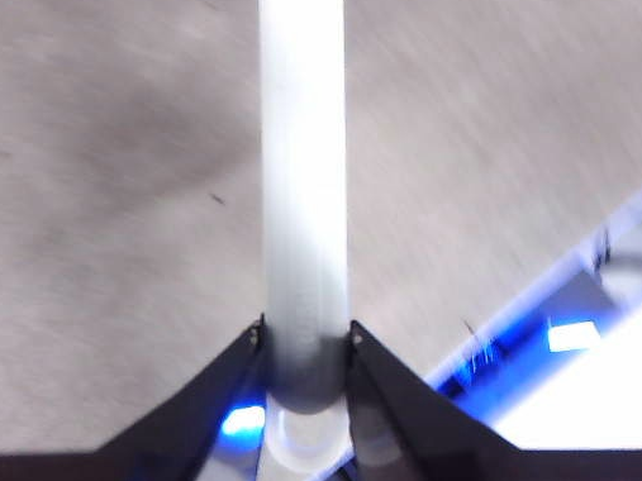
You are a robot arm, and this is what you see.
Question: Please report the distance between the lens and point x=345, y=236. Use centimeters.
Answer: 12.0 cm

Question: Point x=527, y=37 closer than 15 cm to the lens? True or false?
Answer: False

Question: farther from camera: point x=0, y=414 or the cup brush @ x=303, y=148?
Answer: Point x=0, y=414

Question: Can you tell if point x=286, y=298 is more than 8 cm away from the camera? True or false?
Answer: True

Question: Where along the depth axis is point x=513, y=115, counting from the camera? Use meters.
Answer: 0.338 m

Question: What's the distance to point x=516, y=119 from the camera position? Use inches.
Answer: 13.3 in

